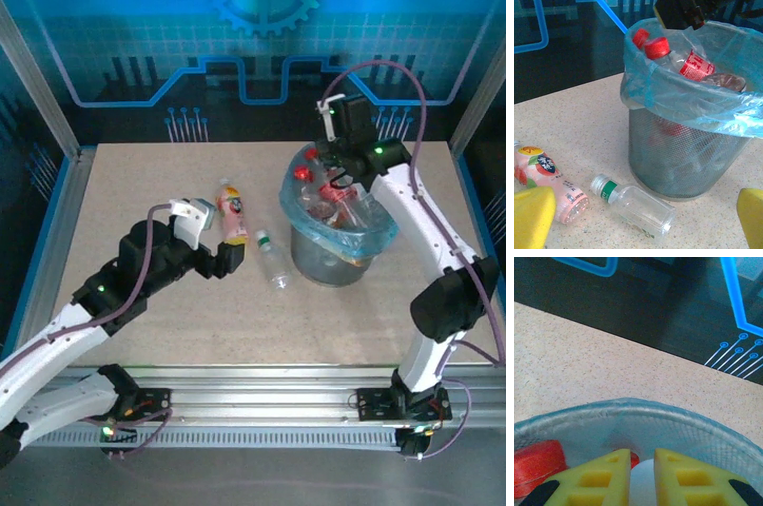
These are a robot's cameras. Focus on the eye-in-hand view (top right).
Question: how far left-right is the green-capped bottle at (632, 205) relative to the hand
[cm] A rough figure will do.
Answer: It comes to 2 centimeters to the left.

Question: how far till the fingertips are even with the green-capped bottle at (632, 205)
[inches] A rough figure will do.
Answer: 7 inches ahead.

